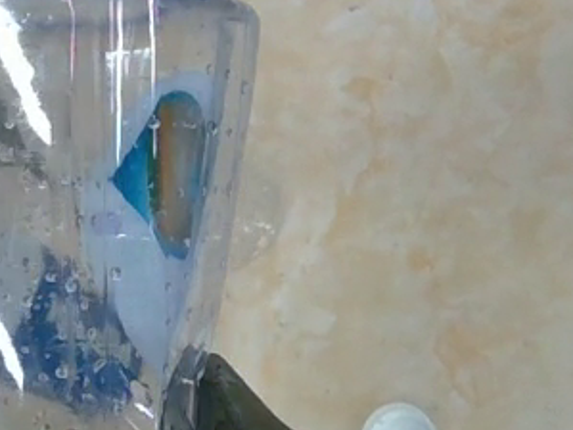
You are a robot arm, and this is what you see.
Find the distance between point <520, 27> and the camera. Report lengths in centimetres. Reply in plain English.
In this image, the depth of point <520, 27> is roughly 44.5 centimetres.
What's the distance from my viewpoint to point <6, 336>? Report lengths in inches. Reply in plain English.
From where the picture was taken, point <6, 336> is about 3.9 inches away.
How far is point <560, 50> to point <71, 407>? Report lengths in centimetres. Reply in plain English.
Measured point to point, point <560, 50> and point <71, 407> are 37.2 centimetres apart.
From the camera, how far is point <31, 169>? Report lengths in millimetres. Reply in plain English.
Point <31, 169> has a depth from the camera of 97 millimetres.
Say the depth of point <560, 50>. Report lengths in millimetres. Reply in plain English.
The range from the camera to point <560, 50> is 429 millimetres.
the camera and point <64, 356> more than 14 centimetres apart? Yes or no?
no
